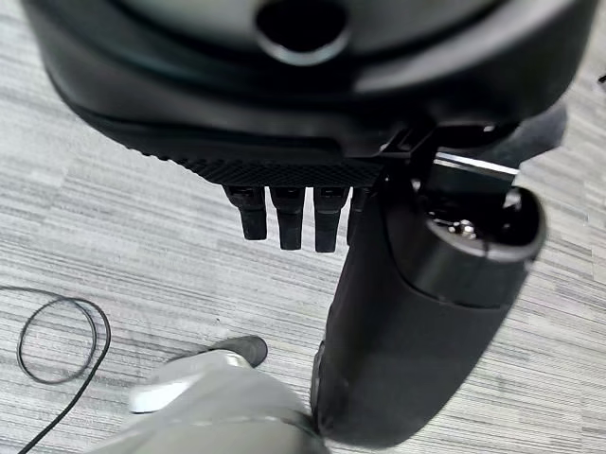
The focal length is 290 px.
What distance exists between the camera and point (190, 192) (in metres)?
0.578

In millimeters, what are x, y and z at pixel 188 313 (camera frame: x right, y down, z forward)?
(-239, 140, 535)

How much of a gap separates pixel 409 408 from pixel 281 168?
7.1 centimetres

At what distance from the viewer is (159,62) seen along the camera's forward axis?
0.044m

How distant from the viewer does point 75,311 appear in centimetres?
49.4

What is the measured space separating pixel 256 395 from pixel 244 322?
0.412 meters

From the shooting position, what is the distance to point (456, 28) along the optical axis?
0.040 meters

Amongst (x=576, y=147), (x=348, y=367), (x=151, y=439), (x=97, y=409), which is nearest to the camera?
(x=348, y=367)

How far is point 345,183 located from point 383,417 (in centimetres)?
6.5

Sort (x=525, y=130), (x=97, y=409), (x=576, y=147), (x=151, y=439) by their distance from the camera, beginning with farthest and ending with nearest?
(x=576, y=147), (x=97, y=409), (x=151, y=439), (x=525, y=130)

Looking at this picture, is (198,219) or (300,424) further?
(198,219)

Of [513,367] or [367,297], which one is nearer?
[367,297]

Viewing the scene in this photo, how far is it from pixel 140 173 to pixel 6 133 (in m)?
0.235

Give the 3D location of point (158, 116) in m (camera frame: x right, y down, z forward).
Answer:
(-0.028, -0.022, 0.051)

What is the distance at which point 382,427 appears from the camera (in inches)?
3.19

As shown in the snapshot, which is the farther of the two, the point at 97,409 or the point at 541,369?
the point at 541,369

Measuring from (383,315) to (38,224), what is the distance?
26.43 inches

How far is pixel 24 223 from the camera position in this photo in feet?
1.627

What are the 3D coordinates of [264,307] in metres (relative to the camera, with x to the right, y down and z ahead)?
(-0.104, 0.138, 0.570)

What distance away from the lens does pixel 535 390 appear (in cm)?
70.3

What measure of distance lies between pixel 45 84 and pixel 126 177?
23.6cm

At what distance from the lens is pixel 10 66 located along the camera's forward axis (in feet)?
1.733

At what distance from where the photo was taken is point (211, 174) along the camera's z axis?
0.082m
